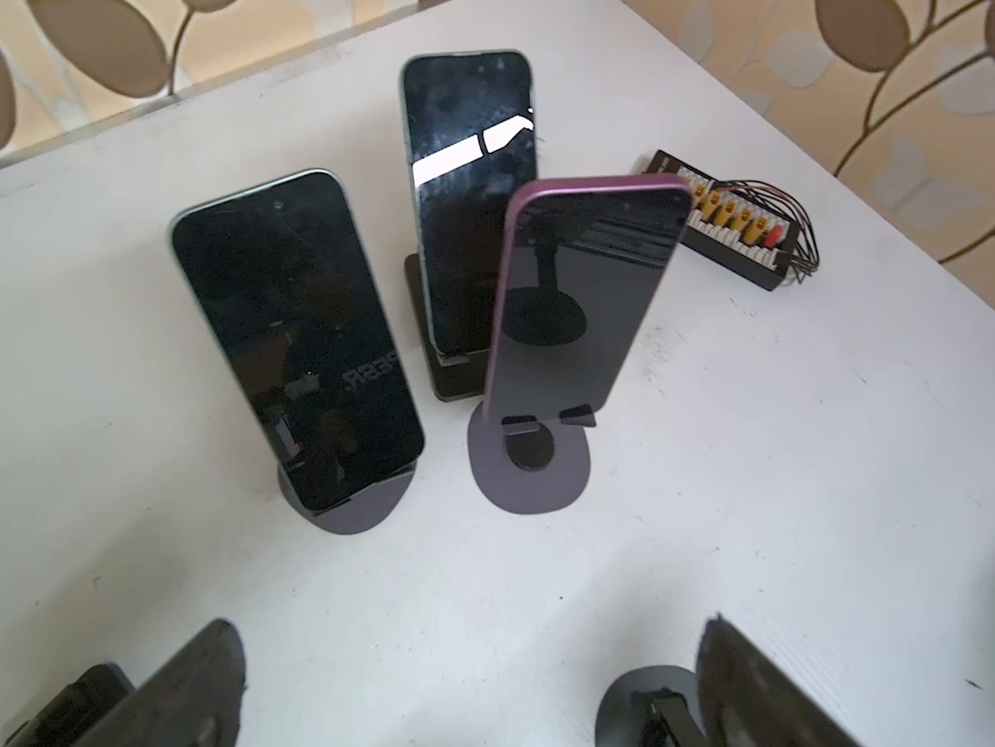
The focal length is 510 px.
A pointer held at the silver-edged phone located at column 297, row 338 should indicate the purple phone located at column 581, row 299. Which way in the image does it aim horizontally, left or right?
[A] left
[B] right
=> B
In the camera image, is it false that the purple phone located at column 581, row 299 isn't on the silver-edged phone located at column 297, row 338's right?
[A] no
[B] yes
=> B
